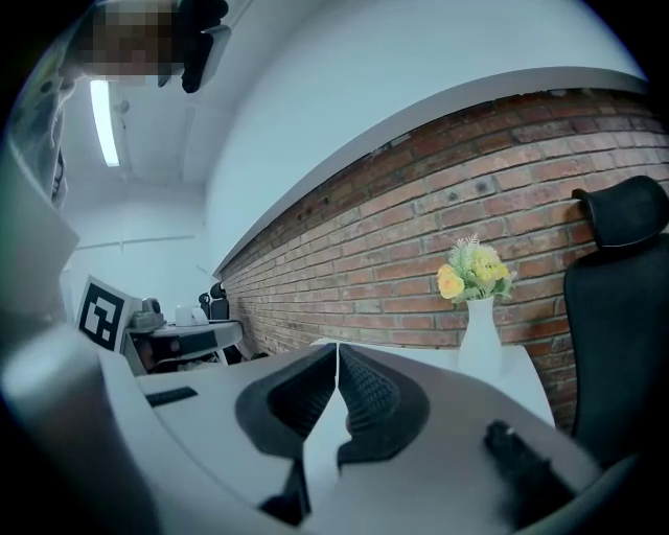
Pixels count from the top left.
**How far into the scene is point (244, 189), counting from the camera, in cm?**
94 cm

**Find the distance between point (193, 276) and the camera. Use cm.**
214 cm

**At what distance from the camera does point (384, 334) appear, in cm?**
56 cm

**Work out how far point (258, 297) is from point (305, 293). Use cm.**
69 cm

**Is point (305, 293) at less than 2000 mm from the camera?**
yes

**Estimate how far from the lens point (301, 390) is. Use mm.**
71 mm

